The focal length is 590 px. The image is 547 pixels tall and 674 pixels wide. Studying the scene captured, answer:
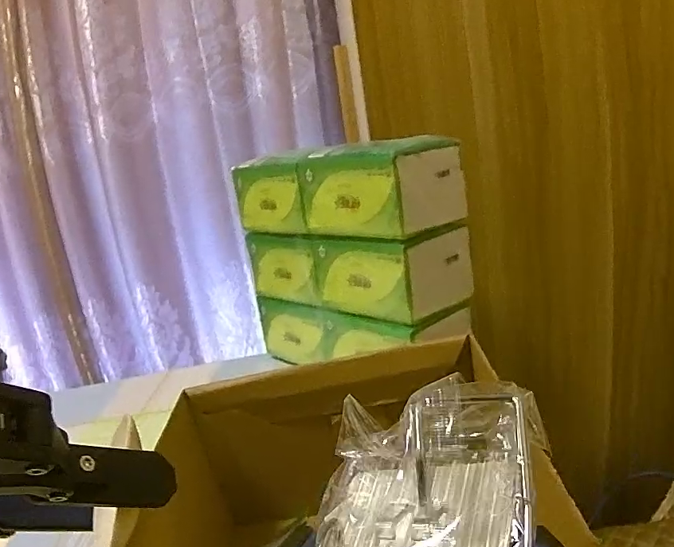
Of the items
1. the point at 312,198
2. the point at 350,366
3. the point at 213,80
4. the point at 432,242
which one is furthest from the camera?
the point at 213,80

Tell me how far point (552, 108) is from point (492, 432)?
64.8 centimetres

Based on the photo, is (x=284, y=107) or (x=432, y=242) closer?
(x=432, y=242)

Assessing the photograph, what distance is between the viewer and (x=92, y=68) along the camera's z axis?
1.473 metres

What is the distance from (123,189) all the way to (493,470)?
1.593 meters

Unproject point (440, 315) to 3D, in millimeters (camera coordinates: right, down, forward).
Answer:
(101, 40, 574)

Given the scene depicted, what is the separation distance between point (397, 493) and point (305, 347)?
1.842 feet

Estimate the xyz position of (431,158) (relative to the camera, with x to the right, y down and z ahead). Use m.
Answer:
(0.083, -0.108, 0.538)

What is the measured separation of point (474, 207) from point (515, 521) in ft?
2.088

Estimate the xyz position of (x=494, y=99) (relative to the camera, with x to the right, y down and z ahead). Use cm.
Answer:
(18.3, -21.8, 69.2)

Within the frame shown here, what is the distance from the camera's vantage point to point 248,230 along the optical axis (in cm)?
71.9

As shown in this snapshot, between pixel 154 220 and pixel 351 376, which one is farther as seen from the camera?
pixel 154 220

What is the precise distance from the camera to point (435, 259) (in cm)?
56.0

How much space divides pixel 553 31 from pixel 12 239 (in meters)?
1.469

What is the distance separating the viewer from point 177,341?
169.3 cm

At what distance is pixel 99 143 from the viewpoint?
4.994ft

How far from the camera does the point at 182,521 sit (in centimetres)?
34.4

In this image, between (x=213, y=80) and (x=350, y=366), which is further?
(x=213, y=80)

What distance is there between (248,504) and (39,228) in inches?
53.91

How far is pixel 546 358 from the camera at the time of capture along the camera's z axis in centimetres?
78.3

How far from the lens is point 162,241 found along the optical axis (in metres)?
1.630

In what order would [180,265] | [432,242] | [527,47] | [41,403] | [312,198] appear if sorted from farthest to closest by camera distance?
1. [180,265]
2. [527,47]
3. [312,198]
4. [432,242]
5. [41,403]

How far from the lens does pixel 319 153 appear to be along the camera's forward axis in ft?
1.961
